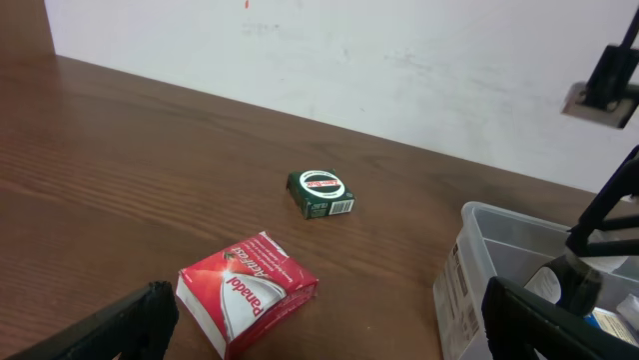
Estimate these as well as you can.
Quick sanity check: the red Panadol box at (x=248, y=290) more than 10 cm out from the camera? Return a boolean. True
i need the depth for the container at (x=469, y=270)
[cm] 23.7 cm
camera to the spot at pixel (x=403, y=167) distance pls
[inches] 21.2 in
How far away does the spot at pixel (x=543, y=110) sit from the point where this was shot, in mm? 558 mm
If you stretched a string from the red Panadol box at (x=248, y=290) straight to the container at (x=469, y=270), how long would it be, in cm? 16.3 cm
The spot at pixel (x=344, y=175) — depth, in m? 0.475 m
